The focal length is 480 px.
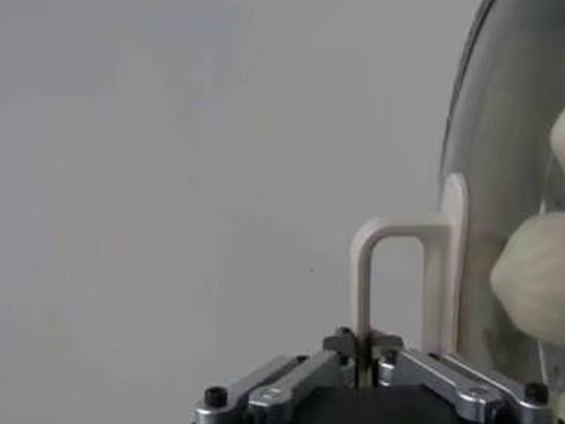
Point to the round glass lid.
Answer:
[517, 143]

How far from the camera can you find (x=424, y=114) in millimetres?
509

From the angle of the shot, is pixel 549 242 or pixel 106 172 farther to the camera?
pixel 106 172

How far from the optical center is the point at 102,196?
55.4cm

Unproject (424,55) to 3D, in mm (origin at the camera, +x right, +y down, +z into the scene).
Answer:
(150, -165, 501)

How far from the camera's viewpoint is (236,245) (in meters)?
0.550

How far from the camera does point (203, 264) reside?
55.7 cm

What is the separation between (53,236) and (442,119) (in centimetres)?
44.6

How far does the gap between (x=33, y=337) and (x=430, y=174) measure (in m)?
0.491

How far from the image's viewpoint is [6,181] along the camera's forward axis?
1.834 ft

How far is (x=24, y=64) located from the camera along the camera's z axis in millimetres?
537

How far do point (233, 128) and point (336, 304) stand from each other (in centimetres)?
22.6

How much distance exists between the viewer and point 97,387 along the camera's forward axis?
592 millimetres

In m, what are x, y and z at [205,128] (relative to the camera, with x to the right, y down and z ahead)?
(-0.081, -0.089, 0.533)

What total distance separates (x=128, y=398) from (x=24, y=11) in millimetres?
439

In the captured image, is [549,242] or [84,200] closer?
[549,242]

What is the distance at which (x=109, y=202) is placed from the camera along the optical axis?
55.4 cm
